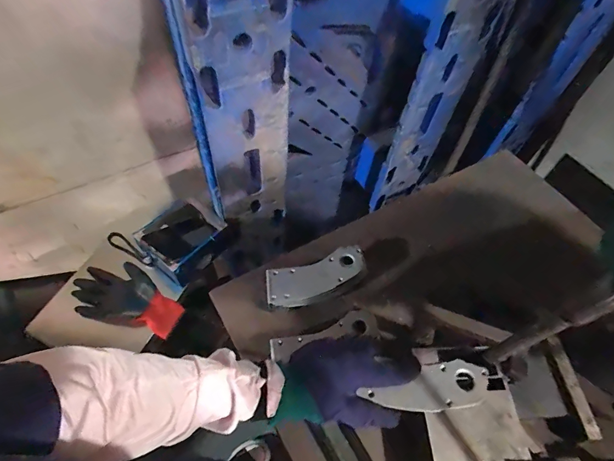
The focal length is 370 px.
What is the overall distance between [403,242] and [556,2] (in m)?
0.634

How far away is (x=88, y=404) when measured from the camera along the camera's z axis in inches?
11.57

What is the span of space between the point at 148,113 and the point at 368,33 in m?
0.452

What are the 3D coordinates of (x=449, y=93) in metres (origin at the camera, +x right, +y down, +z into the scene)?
(0.300, -0.289, 0.792)

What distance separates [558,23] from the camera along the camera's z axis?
83.8 cm

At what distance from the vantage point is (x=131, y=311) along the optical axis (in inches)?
28.51

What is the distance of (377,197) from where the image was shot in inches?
40.73

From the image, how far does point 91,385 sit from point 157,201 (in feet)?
2.086

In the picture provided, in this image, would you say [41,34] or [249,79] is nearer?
[249,79]

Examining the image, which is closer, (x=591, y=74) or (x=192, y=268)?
(x=192, y=268)

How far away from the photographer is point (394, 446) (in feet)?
1.610

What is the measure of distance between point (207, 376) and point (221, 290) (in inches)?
11.99

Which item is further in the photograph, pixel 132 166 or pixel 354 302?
pixel 132 166

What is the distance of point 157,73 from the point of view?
0.658 meters

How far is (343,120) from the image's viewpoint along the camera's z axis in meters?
0.902

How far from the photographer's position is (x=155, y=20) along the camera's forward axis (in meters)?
0.573

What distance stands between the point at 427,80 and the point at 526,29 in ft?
1.092

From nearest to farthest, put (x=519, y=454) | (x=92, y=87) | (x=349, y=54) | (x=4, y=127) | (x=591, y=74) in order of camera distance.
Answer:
1. (x=519, y=454)
2. (x=4, y=127)
3. (x=349, y=54)
4. (x=92, y=87)
5. (x=591, y=74)

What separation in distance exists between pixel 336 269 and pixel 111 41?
2.111 ft

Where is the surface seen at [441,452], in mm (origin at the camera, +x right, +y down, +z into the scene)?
(155, 255, 428)

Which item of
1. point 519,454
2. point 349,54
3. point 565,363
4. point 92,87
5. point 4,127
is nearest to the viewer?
point 519,454

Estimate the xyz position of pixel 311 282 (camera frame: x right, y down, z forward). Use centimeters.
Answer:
(0.7, 8.9, 63.4)

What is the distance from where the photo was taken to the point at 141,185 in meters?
0.837
